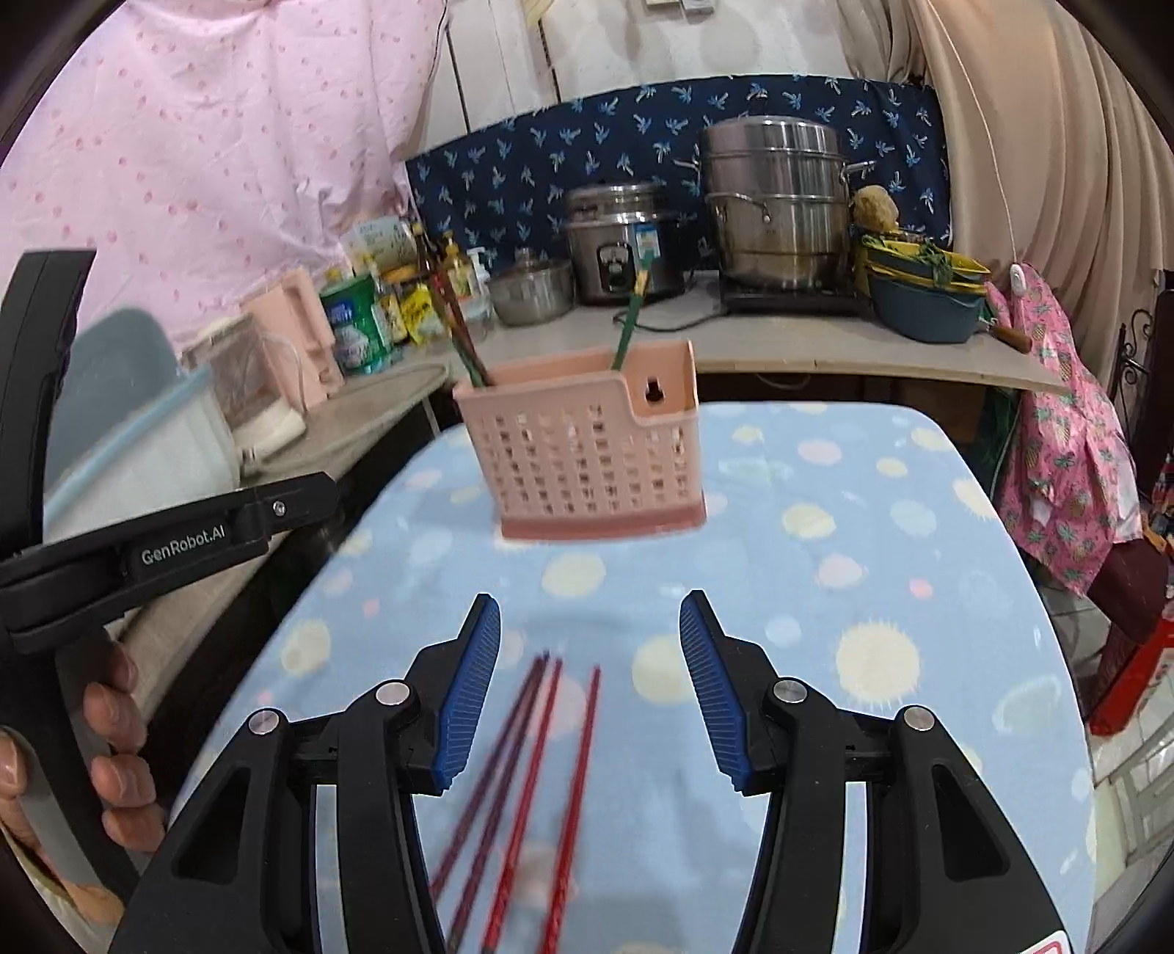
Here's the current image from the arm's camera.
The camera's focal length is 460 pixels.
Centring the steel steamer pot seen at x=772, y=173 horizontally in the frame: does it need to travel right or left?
Left
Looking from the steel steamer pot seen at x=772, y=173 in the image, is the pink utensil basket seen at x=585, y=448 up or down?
Down
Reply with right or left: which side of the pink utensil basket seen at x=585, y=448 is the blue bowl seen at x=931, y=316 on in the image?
Right
